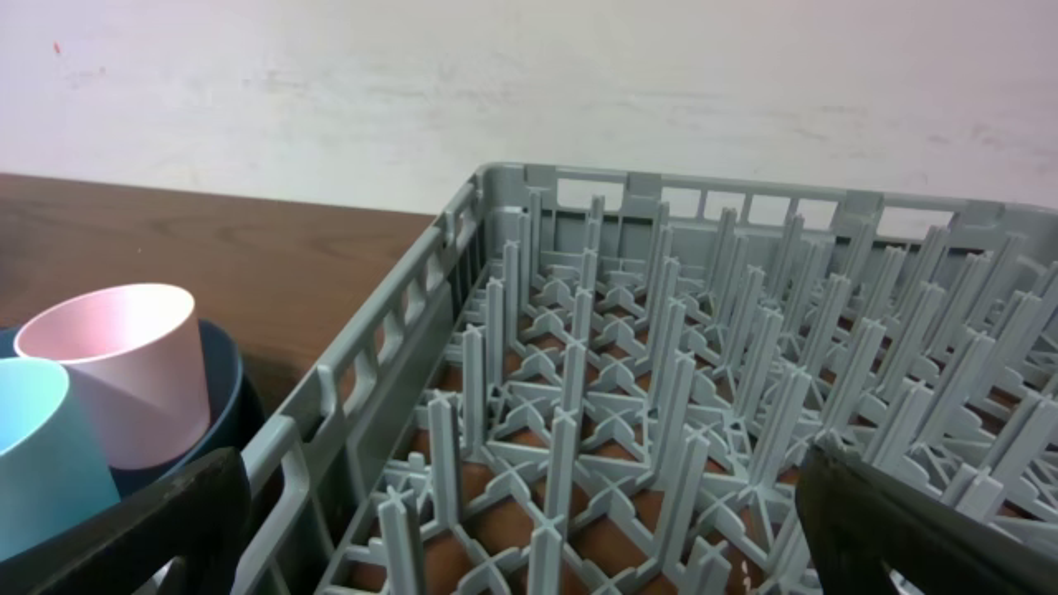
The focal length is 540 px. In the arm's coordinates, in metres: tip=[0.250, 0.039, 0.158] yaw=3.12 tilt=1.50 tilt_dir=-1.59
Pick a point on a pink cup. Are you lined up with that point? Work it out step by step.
Pink cup: pixel (119, 333)
Where the gripper would land if it went straight down: below the picture
Gap right in the picture: about -0.220 m
Gap up in the picture: about 0.174 m
Picture right, in the arm's axes = (cos(yaw), sin(yaw)) = (cos(3.12), sin(3.12)) = (-1.000, 0.022)
Picture up, in the arm's axes = (-sin(yaw), cos(yaw)) = (-0.022, -1.000)
Move = gap right * picture right + gap up * picture up = -0.220 * (-1.000, 0.022) + 0.174 * (-0.022, -1.000) = (0.216, -0.179) m
New position = tip + move = (0.250, 0.039) + (0.216, -0.179) = (0.466, -0.140) m
Length of the move = sqrt(0.216^2 + (-0.179)^2) = 0.281 m
Lined up (within 0.02 m)? 0.281 >= 0.02, so no
